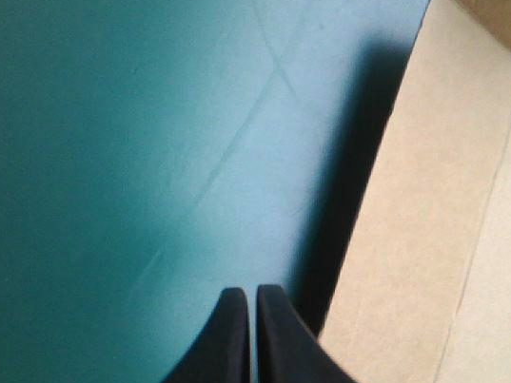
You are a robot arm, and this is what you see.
### My fingers vs the box at x=421, y=231: how far apart, left to right? (Unit: centimetres) Roughly is fine.
10 to the right

### After a 7 centimetres push forward along its pointing axis, is the end effector still shy of the box at x=421, y=231?
yep

